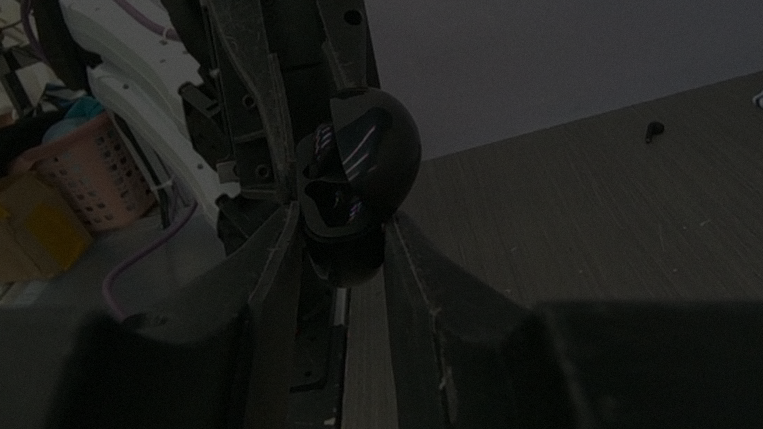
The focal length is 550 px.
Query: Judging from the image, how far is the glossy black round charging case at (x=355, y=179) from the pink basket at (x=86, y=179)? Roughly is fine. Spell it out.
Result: seven hundred seventy-five millimetres
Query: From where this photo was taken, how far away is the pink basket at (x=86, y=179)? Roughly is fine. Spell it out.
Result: eight hundred one millimetres
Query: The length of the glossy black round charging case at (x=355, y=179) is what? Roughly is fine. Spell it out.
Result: forty-eight millimetres
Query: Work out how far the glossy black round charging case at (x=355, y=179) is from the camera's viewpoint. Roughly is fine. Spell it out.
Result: one hundred thirty-one millimetres
